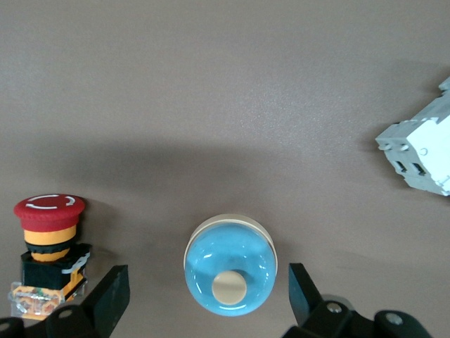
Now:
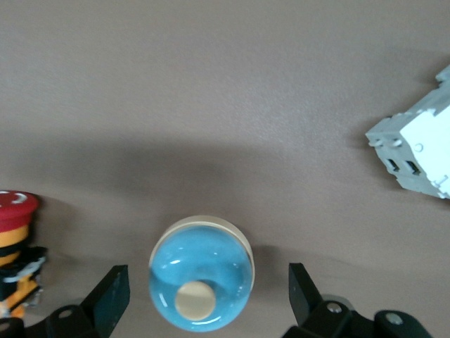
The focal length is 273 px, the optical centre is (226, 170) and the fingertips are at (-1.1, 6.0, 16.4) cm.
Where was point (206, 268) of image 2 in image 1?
[237, 259]
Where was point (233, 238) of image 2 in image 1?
[258, 233]
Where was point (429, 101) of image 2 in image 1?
[432, 108]
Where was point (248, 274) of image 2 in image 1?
[272, 265]
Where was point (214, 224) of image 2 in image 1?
[240, 221]
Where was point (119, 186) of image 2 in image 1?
[154, 188]
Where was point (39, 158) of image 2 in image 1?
[84, 165]
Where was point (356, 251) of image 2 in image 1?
[368, 244]
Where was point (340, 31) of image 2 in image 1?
[351, 47]
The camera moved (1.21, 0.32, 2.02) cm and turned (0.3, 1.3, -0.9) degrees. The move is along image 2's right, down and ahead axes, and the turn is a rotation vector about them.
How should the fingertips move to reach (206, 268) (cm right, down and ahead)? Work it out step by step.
Match in image 1: (237, 259)
Lens distortion: small
With the camera's turn undone = (237, 259) rotated by (-0.3, -1.3, 0.9) degrees = (229, 261)
Disparity in x = 229 − 206 = 23 px
Pixels from centre = 229 − 226 = 3 px
Depth = (focal length × move right − pixels from centre × move ahead) / disparity = (273 × 1.21 − 3 × 2.02) / 23 = (330.33 − 6.06) / 23 = 324.27 / 23 = 14.1 cm
Right of the camera = (x − centre x) × depth / focal length = (206 − 226) × 14.1 / 273 = -1.0 cm
Down from the camera = (y − centre y) × depth / focal length = (268 − 170) × 14.1 / 273 = 5.1 cm
Offset = (right, down, depth) − fingertips = (-1.0, 5.1, 14.1) − (-1.1, 6.0, 16.4) = (0.1, -0.9, -2.3) cm
Would closing now pinch that exact spot? maybe
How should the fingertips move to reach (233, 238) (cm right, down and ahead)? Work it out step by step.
Match in image 1: (258, 233)
Lens distortion: small
With the camera's turn undone = (258, 233) rotated by (-0.3, -1.3, 0.9) degrees = (251, 235)
Disparity in x = 251 − 233 = 18 px
Pixels from centre = 251 − 226 = 25 px
Depth = (focal length × move right − pixels from centre × move ahead) / disparity = (273 × 1.21 − 25 × 2.02) / 18 = (330.33 − 50.5) / 18 = 279.83 / 18 = 15.5 cm
Right of the camera = (x − centre x) × depth / focal length = (233 − 226) × 15.5 / 273 = 0.4 cm
Down from the camera = (y − centre y) × depth / focal length = (238 − 170) × 15.5 / 273 = 3.9 cm
Offset = (right, down, depth) − fingertips = (0.4, 3.9, 15.5) − (-1.1, 6.0, 16.4) = (1.5, -2.1, -0.9) cm
Would closing now pinch that exact spot? no
